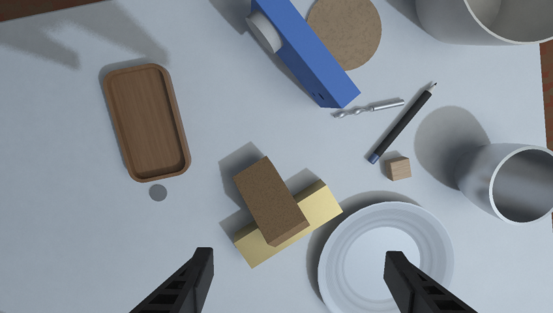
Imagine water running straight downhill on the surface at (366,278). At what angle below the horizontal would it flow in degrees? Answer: Roughly 0 deg
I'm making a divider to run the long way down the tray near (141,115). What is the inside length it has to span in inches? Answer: Roughly 4.6 in
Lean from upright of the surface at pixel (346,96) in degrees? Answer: Roughly 90 deg
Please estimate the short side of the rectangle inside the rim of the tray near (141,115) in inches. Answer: Roughly 2.4 in
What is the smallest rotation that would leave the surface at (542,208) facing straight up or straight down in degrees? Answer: Roughly 90 deg
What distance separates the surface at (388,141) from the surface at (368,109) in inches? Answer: Roughly 1.8 in
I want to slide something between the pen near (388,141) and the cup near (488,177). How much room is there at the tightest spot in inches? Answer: Roughly 3.1 in
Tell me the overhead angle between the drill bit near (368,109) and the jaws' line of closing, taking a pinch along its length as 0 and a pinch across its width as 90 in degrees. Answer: Roughly 12 deg
